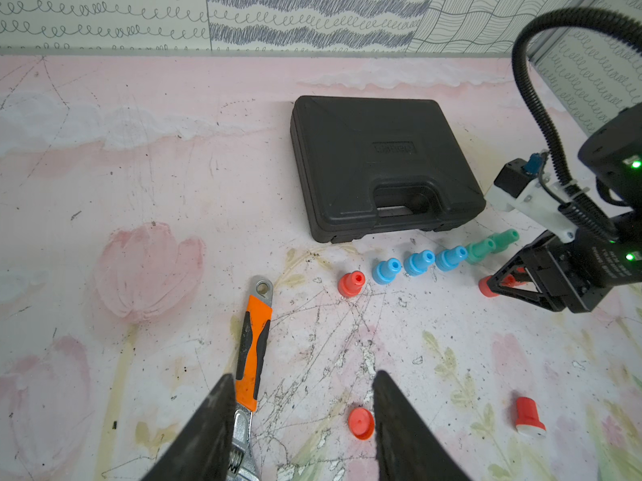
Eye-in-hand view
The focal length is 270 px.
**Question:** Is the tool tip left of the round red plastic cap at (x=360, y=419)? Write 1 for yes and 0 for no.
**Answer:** 1

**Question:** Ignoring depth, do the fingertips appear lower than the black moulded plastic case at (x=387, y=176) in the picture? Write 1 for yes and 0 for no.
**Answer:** 1.

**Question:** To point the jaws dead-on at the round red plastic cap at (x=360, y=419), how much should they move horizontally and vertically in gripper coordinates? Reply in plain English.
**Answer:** In the tool frame, pointing the fingers straight at the round red plastic cap at (x=360, y=419) calls for a shift of 5.7 cm right and 19.7 cm down.

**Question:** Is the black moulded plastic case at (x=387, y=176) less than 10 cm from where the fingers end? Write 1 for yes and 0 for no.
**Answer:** 0

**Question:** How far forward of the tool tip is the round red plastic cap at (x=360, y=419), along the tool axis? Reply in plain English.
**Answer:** Depth-wise, along the approach, the round red plastic cap at (x=360, y=419) lies in front of the fingers by 10.6 cm.

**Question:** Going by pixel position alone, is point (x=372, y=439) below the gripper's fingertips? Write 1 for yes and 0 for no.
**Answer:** 1.

